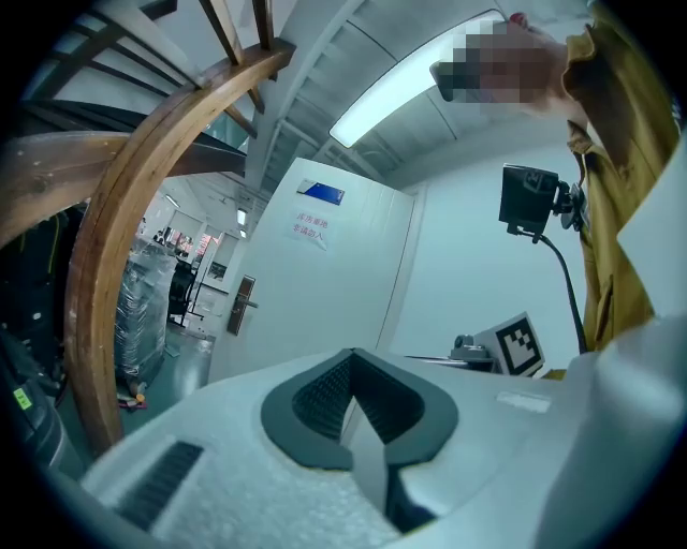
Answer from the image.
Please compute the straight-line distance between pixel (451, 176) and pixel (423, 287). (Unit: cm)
~75.4 cm
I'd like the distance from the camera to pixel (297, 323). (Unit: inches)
~32.6 in
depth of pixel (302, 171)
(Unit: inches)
~37.4 in
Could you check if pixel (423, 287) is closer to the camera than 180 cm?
yes
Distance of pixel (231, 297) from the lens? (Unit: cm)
~78.6 cm
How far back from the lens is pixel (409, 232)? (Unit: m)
~0.975 m
